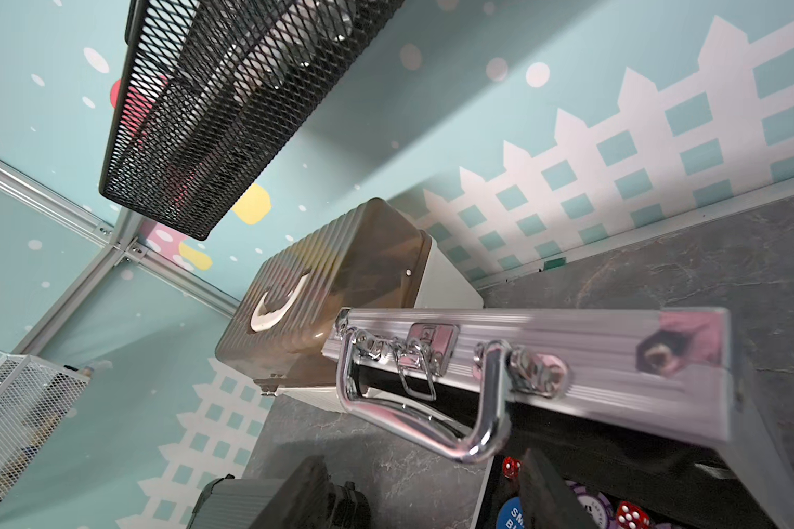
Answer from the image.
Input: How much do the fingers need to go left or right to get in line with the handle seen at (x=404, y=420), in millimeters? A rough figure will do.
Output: 6 to the left
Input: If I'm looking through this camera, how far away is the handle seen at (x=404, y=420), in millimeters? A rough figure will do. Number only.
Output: 134
